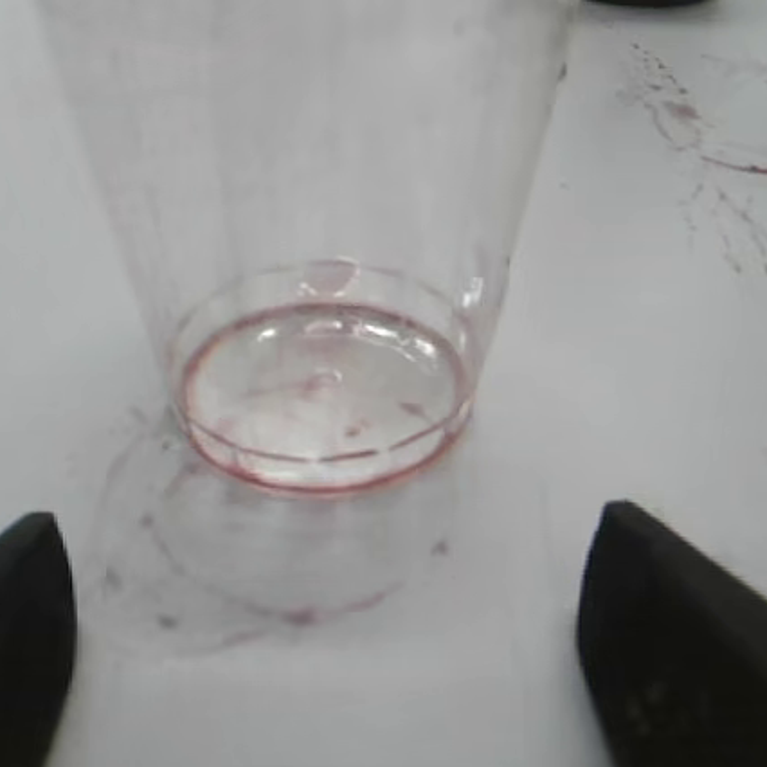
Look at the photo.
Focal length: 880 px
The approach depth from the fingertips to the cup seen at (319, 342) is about 0.053m.
